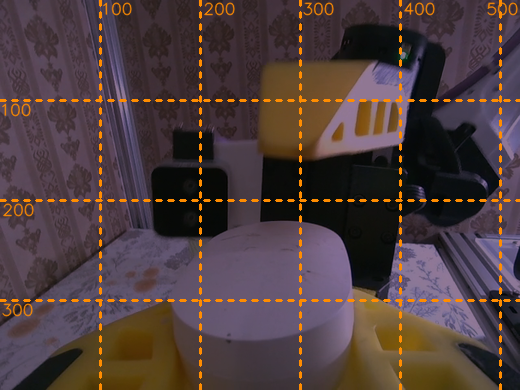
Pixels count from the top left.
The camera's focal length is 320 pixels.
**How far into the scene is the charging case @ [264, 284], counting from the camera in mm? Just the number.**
65

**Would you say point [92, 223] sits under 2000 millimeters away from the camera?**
Yes.

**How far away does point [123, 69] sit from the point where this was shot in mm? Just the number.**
718

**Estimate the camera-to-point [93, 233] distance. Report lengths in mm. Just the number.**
700

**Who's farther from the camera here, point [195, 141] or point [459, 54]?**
point [459, 54]

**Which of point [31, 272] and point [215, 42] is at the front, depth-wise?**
point [31, 272]

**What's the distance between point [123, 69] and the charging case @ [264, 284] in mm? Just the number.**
787

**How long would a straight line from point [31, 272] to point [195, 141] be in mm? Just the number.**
563

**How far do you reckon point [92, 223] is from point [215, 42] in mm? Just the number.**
473

